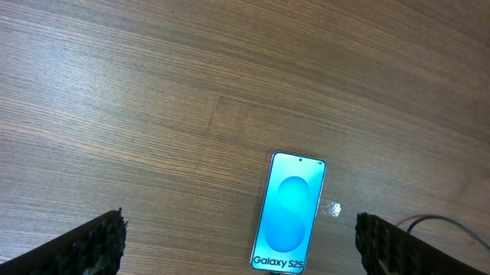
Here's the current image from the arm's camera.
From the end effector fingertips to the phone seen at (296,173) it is 8 inches.
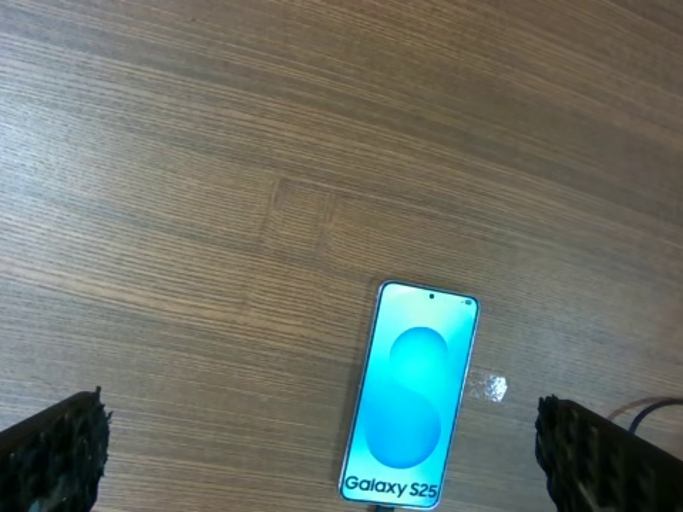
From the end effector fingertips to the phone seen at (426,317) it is 8 inches.
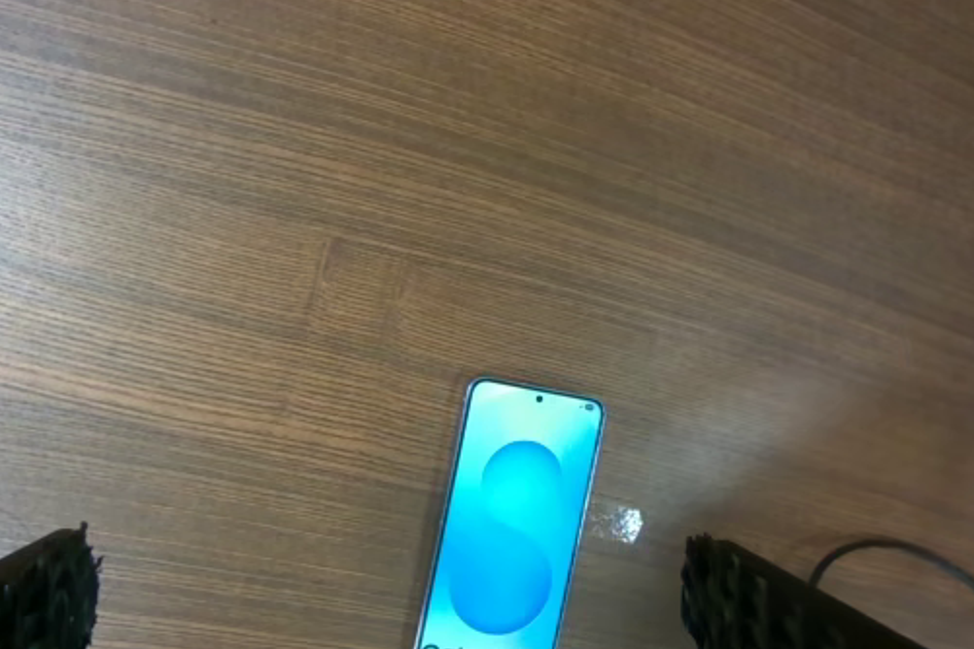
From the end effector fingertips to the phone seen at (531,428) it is 8 inches.
